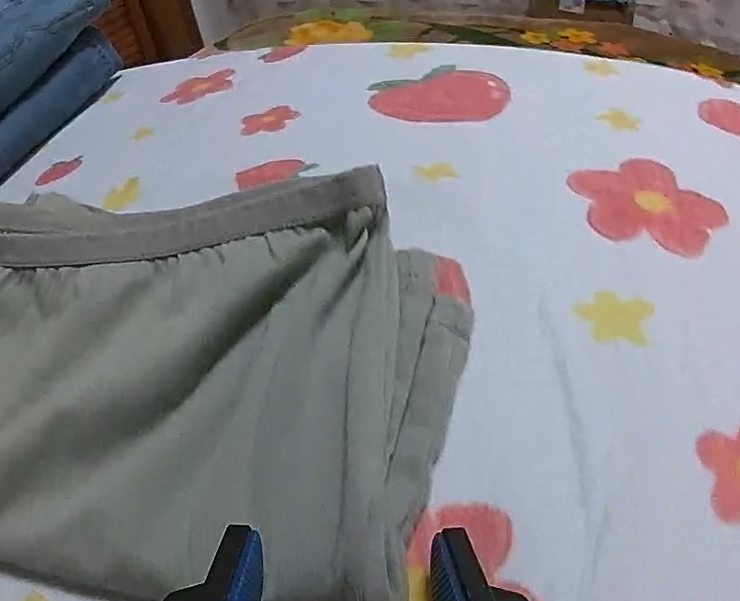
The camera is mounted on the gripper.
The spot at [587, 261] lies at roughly 22.5 centimetres from the camera.
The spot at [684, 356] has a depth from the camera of 18.6 centimetres.
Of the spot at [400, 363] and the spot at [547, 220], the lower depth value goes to the spot at [400, 363].
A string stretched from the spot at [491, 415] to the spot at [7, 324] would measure 18.4 centimetres.
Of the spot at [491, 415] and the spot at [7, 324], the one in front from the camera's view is the spot at [491, 415].
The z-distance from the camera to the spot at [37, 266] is 21.8 centimetres.
